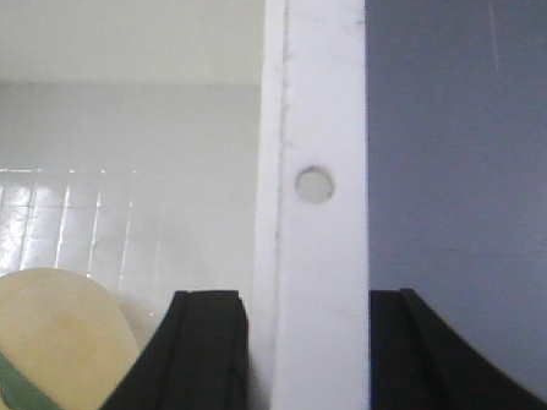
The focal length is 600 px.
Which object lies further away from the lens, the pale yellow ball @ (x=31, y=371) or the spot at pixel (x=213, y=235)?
The spot at pixel (x=213, y=235) is farther.
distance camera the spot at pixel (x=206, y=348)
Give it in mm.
93 mm, roughly.
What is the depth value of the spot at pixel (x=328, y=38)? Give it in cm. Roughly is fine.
Maybe 10 cm.
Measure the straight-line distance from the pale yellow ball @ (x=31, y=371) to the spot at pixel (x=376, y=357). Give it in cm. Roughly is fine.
That's roughly 21 cm.
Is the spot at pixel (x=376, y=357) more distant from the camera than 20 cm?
No
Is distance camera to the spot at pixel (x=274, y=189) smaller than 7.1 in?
Yes
